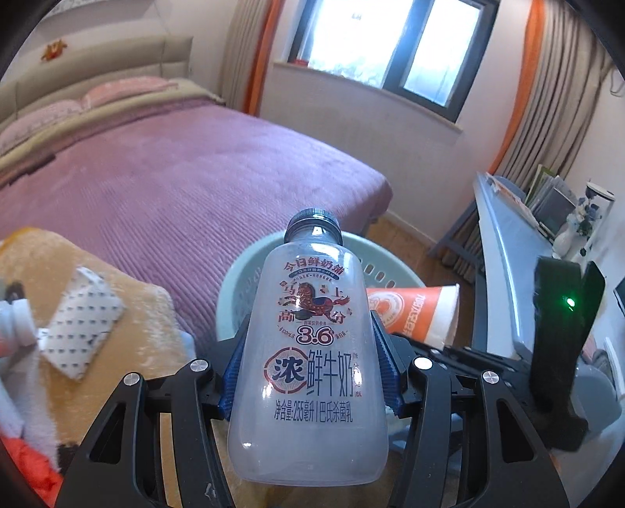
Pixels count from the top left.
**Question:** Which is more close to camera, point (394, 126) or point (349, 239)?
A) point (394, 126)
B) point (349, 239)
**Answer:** B

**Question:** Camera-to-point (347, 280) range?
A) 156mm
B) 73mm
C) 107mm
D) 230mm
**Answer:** C

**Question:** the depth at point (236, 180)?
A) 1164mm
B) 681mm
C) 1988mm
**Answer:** B

